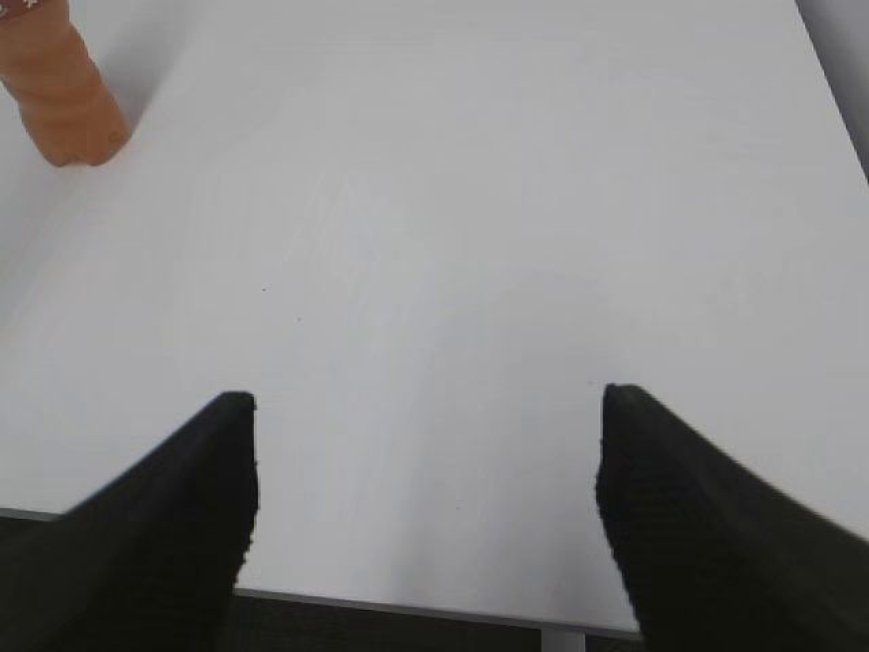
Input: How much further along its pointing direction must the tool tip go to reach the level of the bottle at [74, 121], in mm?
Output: About 338 millimetres.
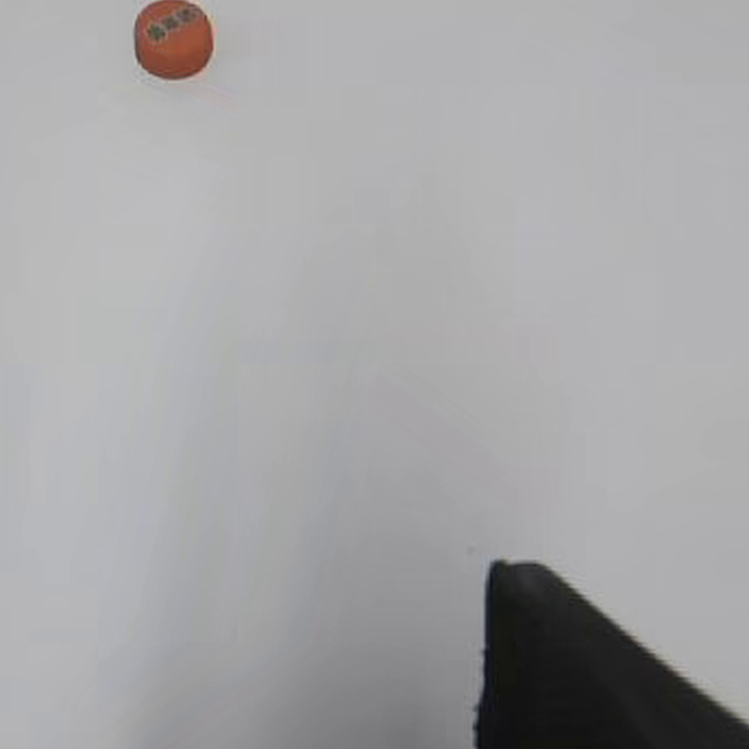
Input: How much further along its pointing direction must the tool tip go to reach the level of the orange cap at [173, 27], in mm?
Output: About 324 millimetres.
